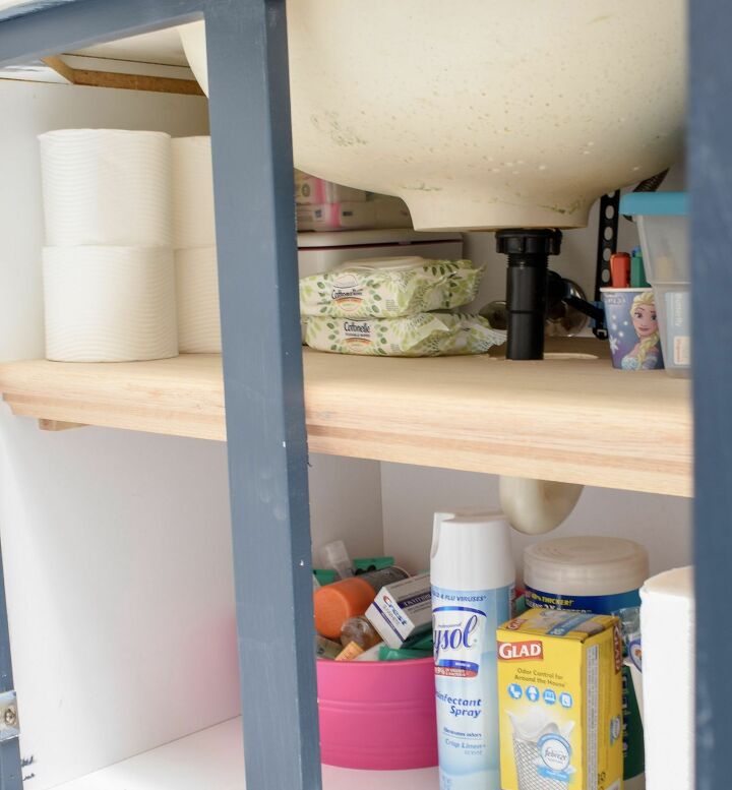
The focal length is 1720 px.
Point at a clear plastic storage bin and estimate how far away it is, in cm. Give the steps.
Position in the image: (667, 267)
Opposite edges: (655, 192), (683, 375)
Apparent span = sqrt((683 - 655)**2 + (375 - 192)**2) = 185 px
True span ~ 13.8 cm
Depth = focal length * true span / apparent span = 1720 * 13.8 / 185 = 128.3 cm
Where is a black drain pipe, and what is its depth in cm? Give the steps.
Position in the image: (527, 287)
Opposite edges: (525, 358), (529, 230)
Apparent span = sqrt((529 - 525)**2 + (358 - 230)**2) = 128 px
True span ~ 10.5 cm
Depth = focal length * true span / apparent span = 1720 * 10.5 / 128 = 141.1 cm
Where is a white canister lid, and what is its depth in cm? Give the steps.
Position in the image: (586, 565)
Opposite edges: (524, 566), (648, 564)
Apparent span = sqrt((648 - 524)**2 + (566 - 564)**2) = 124 px
True span ~ 10.8 cm
Depth = focal length * true span / apparent span = 1720 * 10.8 / 124 = 149.8 cm
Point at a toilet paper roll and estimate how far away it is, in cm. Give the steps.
Position in the image: (109, 304)
Opposite edges: (45, 297), (175, 310)
Apparent span = sqrt((175 - 45)**2 + (310 - 297)**2) = 131 px
True span ~ 11.6 cm
Depth = focal length * true span / apparent span = 1720 * 11.6 / 131 = 152.3 cm
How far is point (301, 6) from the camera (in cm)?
127.5
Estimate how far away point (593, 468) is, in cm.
115.0
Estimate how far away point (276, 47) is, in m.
1.235
